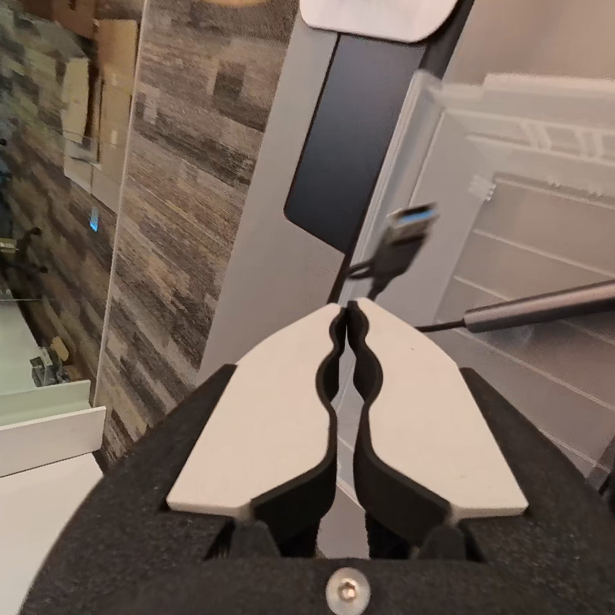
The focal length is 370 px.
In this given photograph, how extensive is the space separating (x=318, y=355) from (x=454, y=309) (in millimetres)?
193

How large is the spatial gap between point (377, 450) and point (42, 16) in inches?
132.96

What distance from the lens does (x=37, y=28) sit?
11.674 ft

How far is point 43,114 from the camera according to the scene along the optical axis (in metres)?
3.617

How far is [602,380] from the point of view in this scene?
0.195m

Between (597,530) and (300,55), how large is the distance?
420mm

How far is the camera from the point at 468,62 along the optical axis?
254 mm

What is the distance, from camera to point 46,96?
11.557ft

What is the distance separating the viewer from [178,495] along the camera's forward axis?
0.217 feet

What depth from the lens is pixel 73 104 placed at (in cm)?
286.7

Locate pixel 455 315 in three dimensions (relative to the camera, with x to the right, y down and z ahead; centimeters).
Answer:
(10.9, 0.7, 26.0)

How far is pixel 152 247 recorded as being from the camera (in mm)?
2274

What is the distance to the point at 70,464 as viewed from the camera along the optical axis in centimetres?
288.2

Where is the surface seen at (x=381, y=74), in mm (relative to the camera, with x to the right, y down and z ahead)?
(62, -184, 304)

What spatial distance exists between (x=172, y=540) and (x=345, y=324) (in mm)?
78

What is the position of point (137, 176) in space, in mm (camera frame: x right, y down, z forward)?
(-955, -743, 2359)
